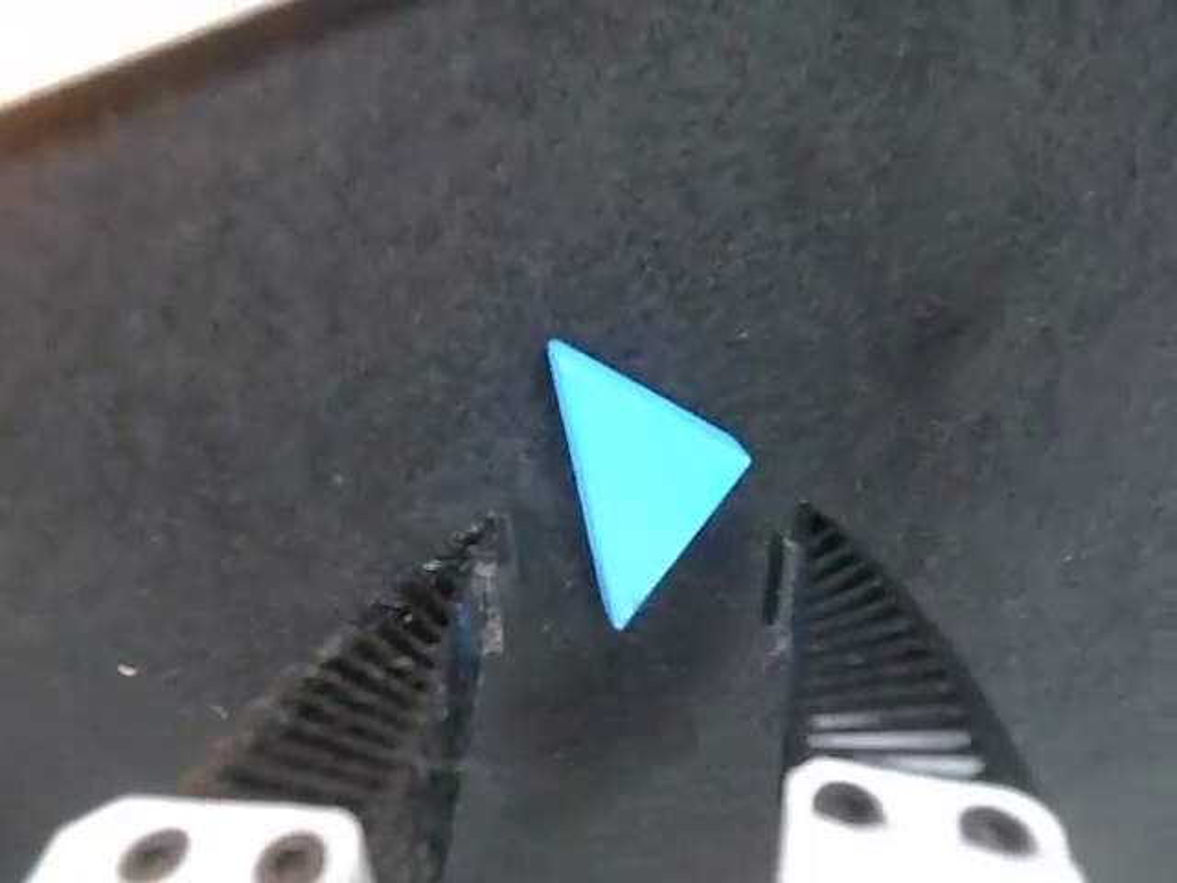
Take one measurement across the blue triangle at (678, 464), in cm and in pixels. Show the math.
Real size ≈ 2.6 cm
Edges: (578, 486), (743, 450)
Size in the image = √((743 - 578)² + (486 - 450)²) = 169 px
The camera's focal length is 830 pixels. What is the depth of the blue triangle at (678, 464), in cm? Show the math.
Depth = focal length × real size / size in the image = 830 × 2.6 / 169 = 12.8 cm
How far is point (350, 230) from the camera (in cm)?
10.4
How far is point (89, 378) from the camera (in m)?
0.10
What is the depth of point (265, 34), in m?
0.09
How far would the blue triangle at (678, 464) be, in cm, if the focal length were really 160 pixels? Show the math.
Depth = focal length × real size / size in the image = 160 × 2.6 / 169 = 2.5 cm
